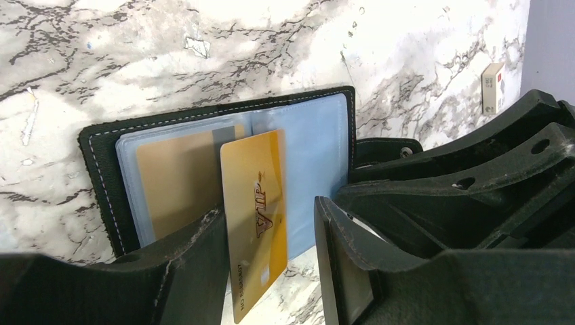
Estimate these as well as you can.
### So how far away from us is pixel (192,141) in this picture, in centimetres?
Pixel (192,141) sits about 13.0 cm away.

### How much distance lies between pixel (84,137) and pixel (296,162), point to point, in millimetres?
About 103 mm.

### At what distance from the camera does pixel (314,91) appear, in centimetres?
Somewhere near 18.1 cm.

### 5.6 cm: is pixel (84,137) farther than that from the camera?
yes

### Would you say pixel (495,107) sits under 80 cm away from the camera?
yes

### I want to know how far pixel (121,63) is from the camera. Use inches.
Somewhere near 4.5 in.

